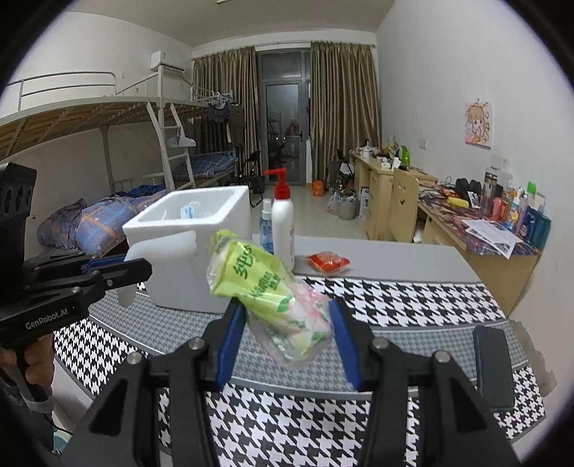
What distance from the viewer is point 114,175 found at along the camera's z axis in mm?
1972

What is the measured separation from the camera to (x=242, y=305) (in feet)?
0.35

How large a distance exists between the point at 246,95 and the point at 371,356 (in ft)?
13.37

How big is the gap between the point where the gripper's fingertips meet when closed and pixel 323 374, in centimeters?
17.2

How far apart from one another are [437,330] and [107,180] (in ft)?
9.82

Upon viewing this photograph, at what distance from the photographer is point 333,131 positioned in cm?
326.7

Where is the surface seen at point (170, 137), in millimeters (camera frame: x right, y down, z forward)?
(-1148, -1056, 1756)

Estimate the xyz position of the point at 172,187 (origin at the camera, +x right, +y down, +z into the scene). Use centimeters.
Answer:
(-101.2, -50.2, 169.8)

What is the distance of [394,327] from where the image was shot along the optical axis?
0.970ft

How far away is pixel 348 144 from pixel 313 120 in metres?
0.73

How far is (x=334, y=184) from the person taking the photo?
334.1 centimetres

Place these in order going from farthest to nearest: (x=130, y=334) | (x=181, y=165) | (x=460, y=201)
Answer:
(x=181, y=165) → (x=460, y=201) → (x=130, y=334)

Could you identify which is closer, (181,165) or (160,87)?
(160,87)

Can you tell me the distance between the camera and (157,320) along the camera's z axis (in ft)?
1.02

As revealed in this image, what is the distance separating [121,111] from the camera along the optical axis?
134.5cm

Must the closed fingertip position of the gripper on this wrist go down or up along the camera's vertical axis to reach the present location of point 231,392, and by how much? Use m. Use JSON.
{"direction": "down", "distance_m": 0.141}

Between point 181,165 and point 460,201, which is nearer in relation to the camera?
point 460,201

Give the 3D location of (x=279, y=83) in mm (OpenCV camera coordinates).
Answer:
(-147, -2839, 3126)

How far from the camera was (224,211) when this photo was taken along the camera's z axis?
0.940 ft

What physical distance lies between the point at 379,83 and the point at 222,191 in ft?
12.88

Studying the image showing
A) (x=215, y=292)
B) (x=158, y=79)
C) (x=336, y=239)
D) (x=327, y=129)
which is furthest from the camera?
(x=327, y=129)

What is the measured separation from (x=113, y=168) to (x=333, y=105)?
3383mm

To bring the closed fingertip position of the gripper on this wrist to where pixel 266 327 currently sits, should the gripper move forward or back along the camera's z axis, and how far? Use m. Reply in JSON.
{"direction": "back", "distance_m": 0.025}

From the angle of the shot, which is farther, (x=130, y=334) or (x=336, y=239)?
(x=336, y=239)

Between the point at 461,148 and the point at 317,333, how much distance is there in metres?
1.76

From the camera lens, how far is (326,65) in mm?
2720

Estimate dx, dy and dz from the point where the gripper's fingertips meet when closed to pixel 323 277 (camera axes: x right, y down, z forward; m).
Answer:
(0.067, 0.027, 0.284)
